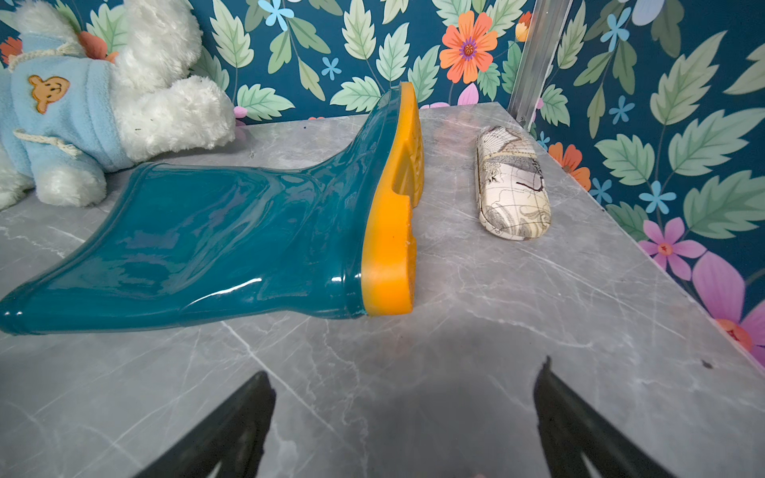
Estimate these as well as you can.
pre-approach end effector alignment for the sole seen at (389, 254) - Left by 1 millimeter and up by 10 millimeters.
lateral move to align with the boot seen at (211, 244) - Left by 135 millimeters.
the sole seen at (389, 254) along-axis offset from fingertips - 71 millimeters.
